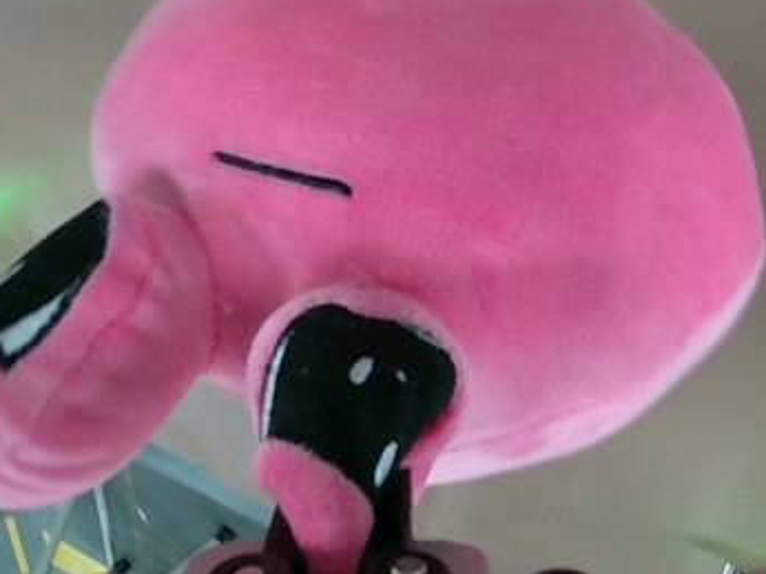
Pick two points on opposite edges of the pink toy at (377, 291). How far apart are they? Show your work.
Actual size ~ 14.6 cm
Endpoints: (95, 114), (605, 434)
Size in the image = sqrt((605 - 95)**2 + (434 - 114)**2) = 602 px
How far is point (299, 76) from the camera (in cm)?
19.7
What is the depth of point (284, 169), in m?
0.19
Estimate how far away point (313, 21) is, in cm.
20.3
